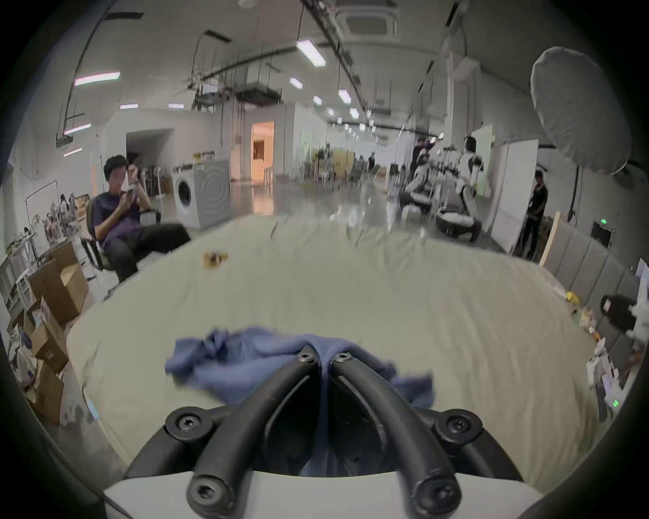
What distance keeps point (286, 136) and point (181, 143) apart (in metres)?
3.694

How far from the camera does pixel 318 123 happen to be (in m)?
5.959

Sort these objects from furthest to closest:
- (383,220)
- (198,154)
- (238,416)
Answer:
(383,220)
(198,154)
(238,416)

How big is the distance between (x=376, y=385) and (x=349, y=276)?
0.491 meters

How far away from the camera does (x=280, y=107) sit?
5.263 m

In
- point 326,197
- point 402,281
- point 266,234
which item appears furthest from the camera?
point 326,197

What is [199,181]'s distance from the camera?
174.9 centimetres

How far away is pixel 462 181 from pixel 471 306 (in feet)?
8.268

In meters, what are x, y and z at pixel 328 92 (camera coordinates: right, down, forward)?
(0.133, -6.052, 5.162)

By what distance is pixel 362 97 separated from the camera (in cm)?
535.6

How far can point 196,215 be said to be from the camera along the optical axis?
1.883 meters

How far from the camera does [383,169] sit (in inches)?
238.16

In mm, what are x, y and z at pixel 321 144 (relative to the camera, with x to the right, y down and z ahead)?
(-112, -4251, 6219)

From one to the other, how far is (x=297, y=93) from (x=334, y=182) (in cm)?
389.9

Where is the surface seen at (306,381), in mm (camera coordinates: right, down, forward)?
(-9, 55, 75)

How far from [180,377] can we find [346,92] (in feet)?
25.795

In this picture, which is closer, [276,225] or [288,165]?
[276,225]

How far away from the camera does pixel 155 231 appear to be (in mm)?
779

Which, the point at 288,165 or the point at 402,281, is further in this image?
the point at 288,165

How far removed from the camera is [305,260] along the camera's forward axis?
0.621 m

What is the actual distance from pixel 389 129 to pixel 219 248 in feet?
23.567

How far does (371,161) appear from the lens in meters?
6.060
